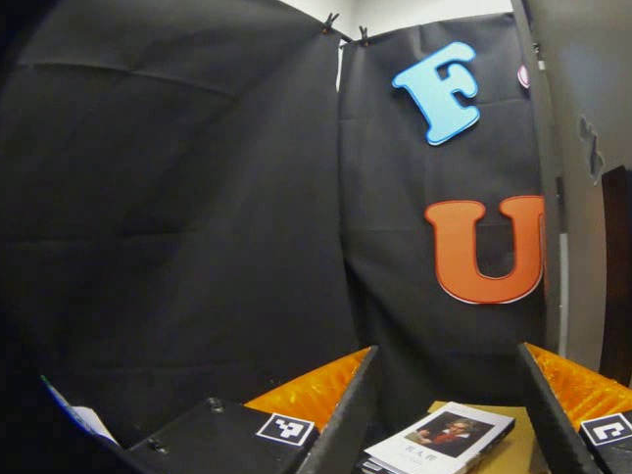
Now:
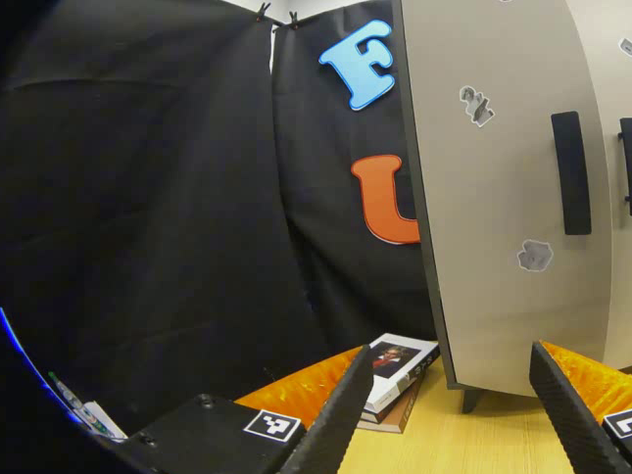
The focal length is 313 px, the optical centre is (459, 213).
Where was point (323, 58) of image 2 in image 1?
[397, 81]
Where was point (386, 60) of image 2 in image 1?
[470, 88]
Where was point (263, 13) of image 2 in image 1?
[330, 24]
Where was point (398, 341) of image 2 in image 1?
[466, 412]
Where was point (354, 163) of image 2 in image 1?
[428, 206]
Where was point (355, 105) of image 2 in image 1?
[432, 138]
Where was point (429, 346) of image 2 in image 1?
[504, 421]
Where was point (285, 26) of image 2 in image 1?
[354, 43]
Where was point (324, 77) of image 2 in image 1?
[398, 104]
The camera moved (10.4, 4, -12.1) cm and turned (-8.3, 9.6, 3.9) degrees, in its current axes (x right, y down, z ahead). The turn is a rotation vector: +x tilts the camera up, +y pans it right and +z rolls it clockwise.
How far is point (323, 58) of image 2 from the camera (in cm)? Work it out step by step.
Same point in image 1: (397, 81)
Lens distortion: too large to triangulate
Estimated depth ≈ 90.5 cm
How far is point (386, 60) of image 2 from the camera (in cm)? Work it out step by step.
Same point in image 1: (470, 88)
Lens distortion: too large to triangulate
Estimated depth ≈ 91.4 cm
